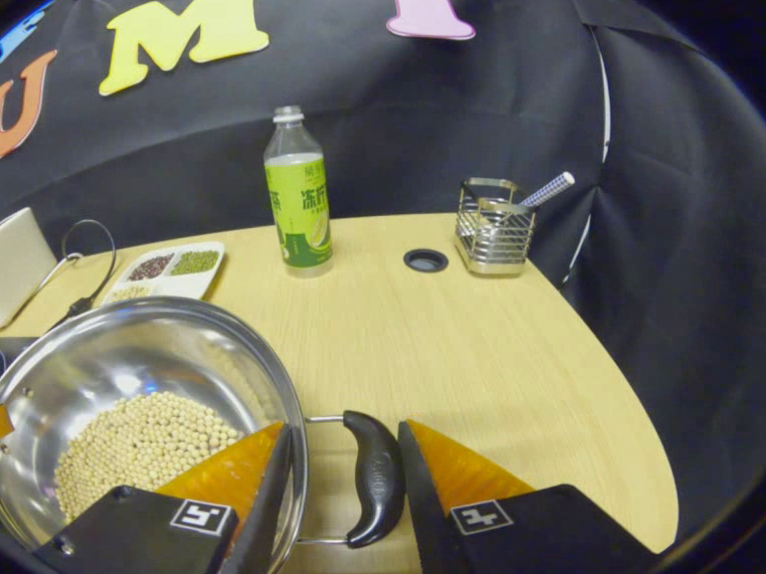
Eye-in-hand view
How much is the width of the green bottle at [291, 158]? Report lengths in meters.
0.059 meters

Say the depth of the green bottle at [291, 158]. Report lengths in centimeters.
27.9 centimeters

